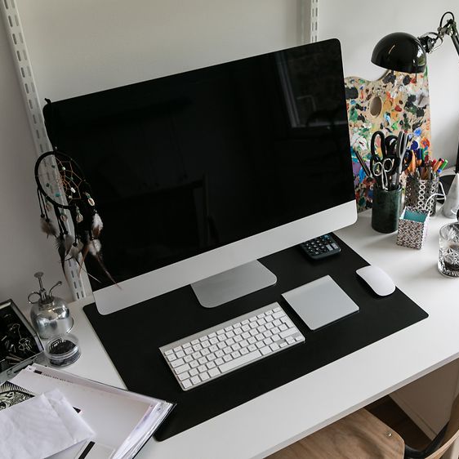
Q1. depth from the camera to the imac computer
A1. Around 1.96 metres.

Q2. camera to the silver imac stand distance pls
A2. Around 2.15 metres.

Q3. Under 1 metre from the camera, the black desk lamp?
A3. No.

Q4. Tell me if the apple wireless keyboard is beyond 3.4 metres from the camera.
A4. No.

